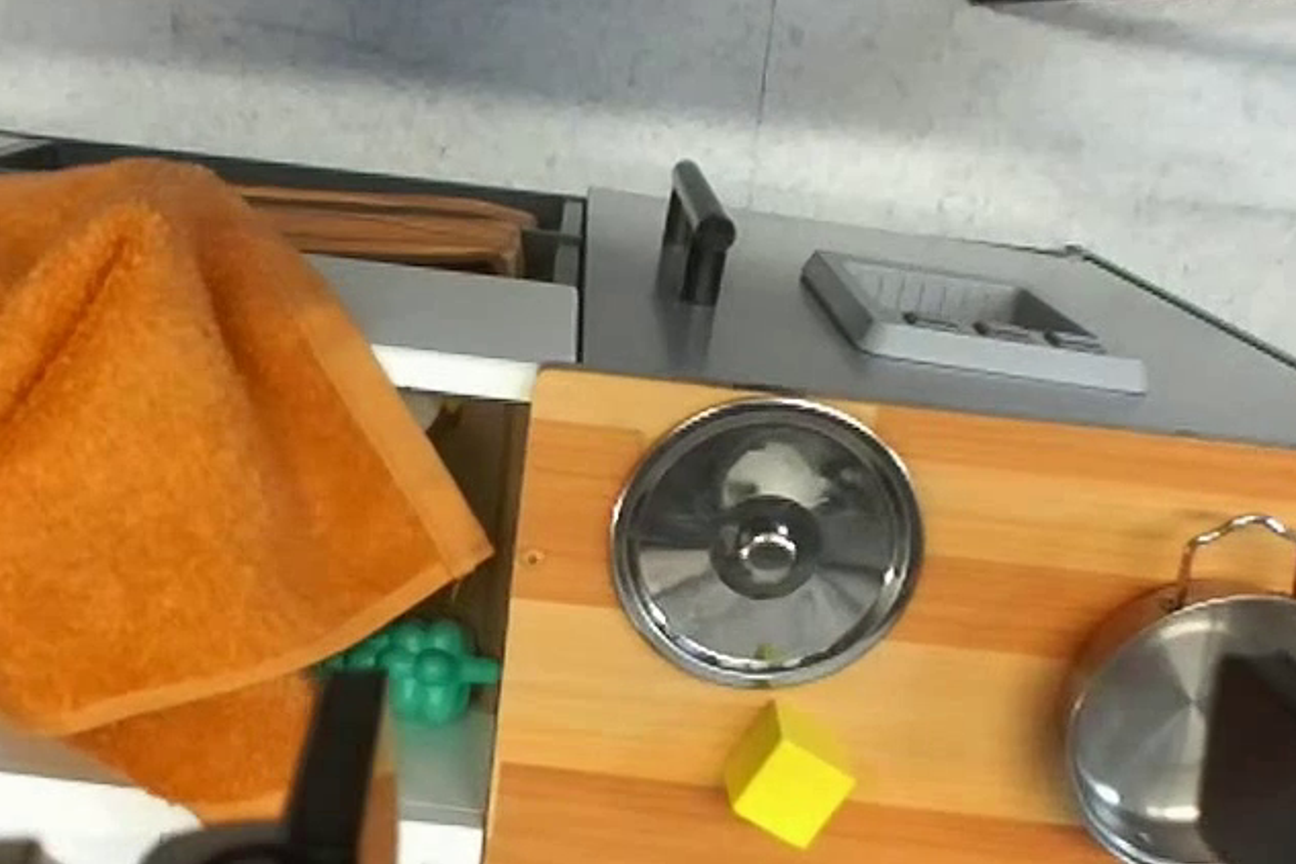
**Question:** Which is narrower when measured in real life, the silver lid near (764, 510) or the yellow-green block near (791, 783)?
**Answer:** yellow-green block

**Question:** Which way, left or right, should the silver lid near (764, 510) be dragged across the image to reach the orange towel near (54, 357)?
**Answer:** left

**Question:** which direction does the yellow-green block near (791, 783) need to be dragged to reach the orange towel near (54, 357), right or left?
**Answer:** left

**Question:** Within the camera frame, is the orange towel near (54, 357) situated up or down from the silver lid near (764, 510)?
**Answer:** up

